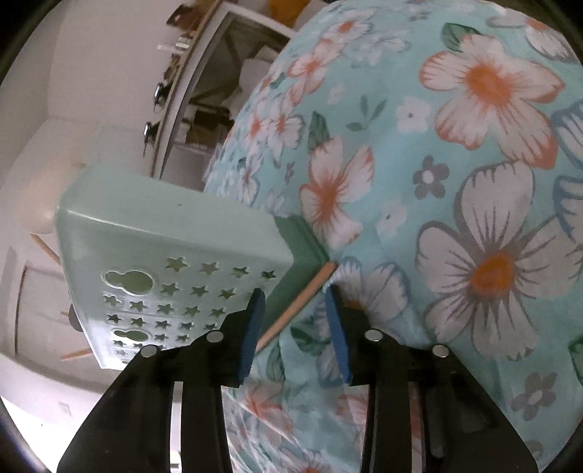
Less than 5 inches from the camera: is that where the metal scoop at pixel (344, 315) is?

not in view

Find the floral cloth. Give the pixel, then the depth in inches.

(474, 182), 2.3 inches

